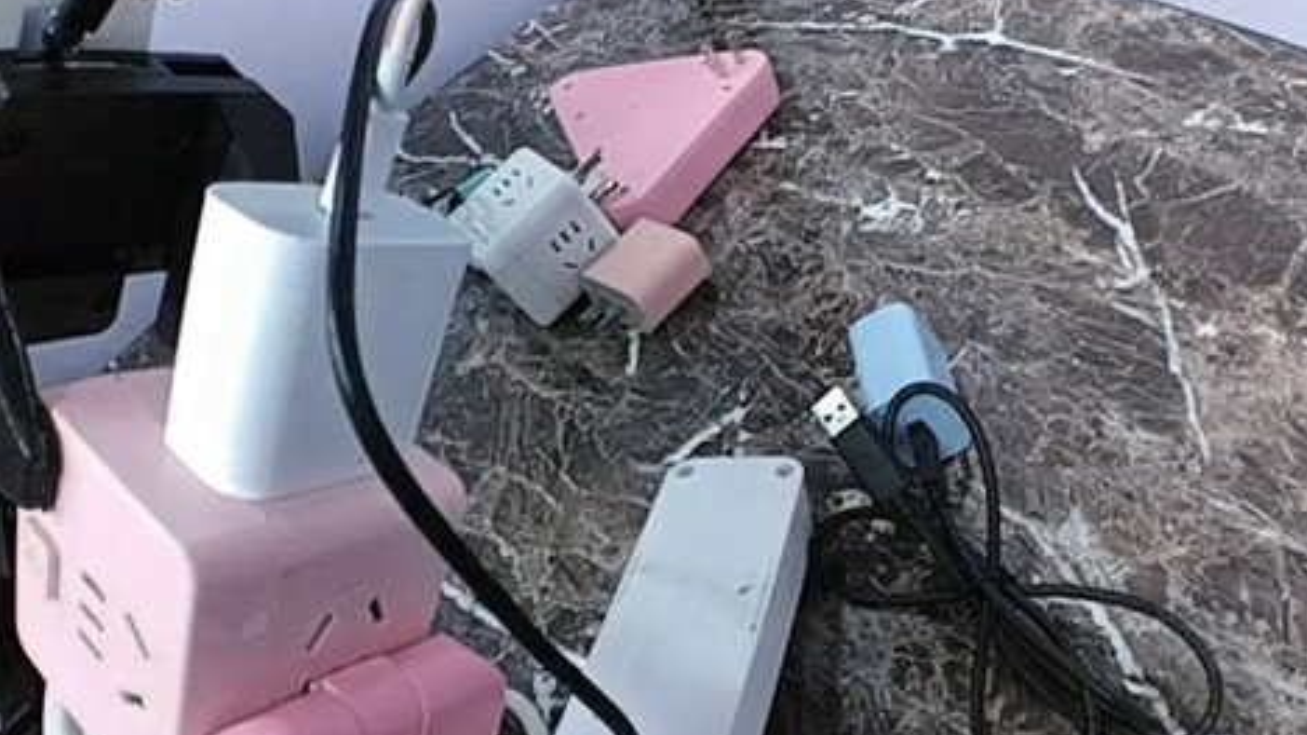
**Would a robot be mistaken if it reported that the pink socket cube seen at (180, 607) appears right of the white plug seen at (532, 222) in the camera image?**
yes

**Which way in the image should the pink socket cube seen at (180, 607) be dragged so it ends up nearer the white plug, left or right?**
right

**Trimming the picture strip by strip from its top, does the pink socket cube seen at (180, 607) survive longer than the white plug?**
yes

